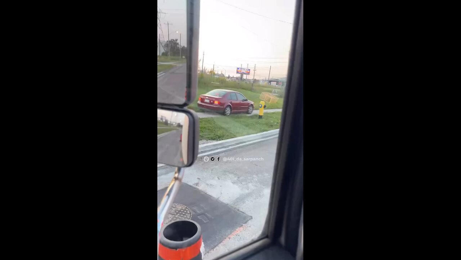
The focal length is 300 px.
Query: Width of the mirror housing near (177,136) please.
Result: Probably around 8.3 inches.
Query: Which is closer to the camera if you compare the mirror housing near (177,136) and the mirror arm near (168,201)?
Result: Pretty sure it's the mirror housing.
